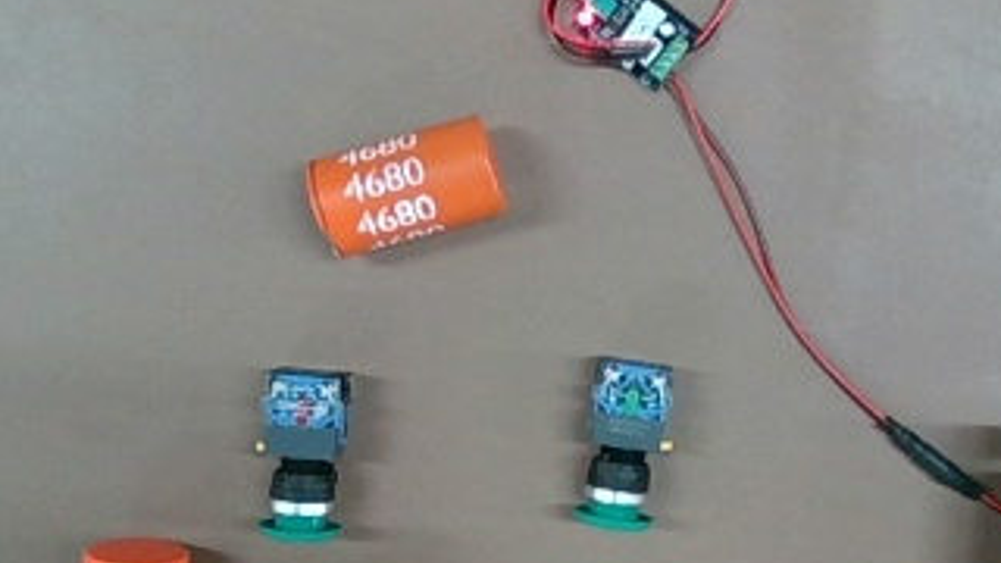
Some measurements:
### What's the grasp width for the orange cylinder @ (398, 189)?
(A) 2.6 inches
(B) 1.7 inches
(B)

### How far does the orange cylinder @ (398, 189) lie from the point of view of this shot?
(A) 34.7 inches
(B) 20.6 inches
(B)

